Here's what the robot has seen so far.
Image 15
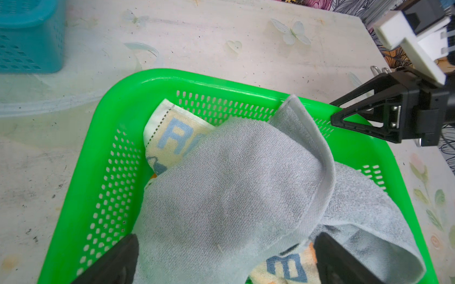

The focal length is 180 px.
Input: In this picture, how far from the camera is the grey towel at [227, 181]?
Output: 169 mm
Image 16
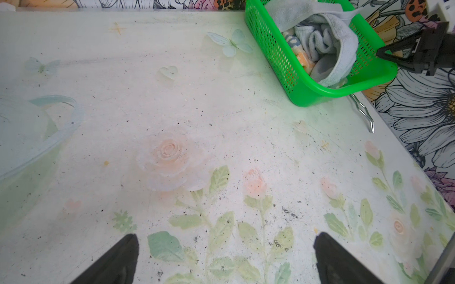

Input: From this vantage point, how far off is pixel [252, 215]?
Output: 294 mm
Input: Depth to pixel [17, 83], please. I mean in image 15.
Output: 240 mm
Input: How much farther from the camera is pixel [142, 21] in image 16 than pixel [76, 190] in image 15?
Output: 262 mm
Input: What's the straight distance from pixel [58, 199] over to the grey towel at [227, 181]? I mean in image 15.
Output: 200 mm
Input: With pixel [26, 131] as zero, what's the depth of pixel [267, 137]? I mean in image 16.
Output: 116 mm
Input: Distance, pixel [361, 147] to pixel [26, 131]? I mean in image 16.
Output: 620 mm
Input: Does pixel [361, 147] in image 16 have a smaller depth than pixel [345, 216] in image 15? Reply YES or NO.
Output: NO
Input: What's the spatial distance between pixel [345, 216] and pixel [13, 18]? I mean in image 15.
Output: 346 mm
